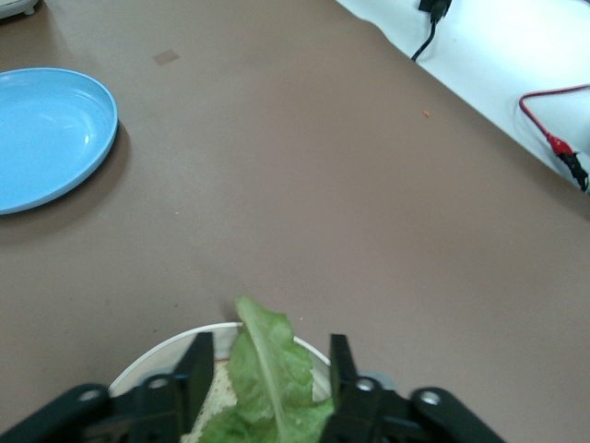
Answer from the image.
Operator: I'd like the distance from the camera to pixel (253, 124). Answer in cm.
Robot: approx. 41.2 centimeters
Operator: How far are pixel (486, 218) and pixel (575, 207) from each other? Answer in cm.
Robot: approx. 10.3 centimeters
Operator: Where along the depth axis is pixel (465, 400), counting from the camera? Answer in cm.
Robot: approx. 27.2 centimeters
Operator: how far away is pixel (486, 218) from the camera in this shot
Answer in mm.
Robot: approx. 360 millimeters
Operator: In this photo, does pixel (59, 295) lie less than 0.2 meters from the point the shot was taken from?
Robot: no
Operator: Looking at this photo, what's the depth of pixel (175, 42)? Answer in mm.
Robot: approx. 484 millimeters
